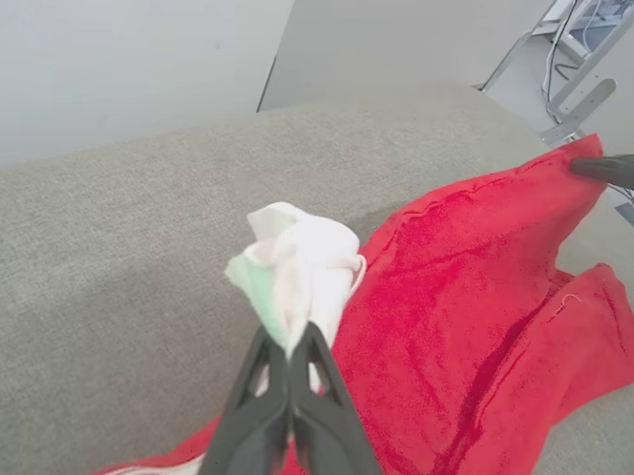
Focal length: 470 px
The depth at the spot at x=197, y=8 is 45.2 cm.
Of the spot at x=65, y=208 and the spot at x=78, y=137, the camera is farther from the spot at x=78, y=137.
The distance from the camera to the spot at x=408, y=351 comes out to 31.5 cm.
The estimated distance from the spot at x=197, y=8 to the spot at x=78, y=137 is 17.7 cm.
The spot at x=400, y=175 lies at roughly 45.0 cm from the camera.
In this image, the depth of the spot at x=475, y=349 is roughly 33.6 cm.
